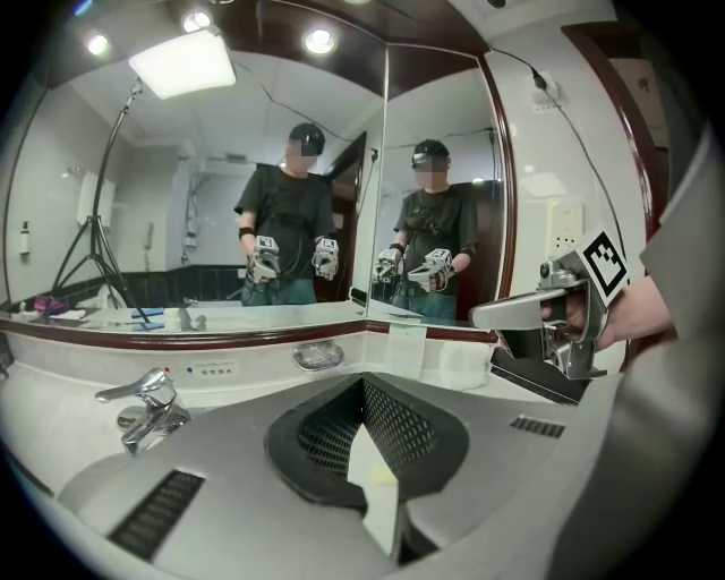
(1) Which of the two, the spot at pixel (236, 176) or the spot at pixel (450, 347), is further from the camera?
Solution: My answer is the spot at pixel (236, 176).
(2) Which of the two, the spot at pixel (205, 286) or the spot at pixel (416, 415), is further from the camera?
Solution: My answer is the spot at pixel (205, 286).
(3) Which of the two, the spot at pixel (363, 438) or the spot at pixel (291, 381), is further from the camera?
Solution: My answer is the spot at pixel (291, 381).
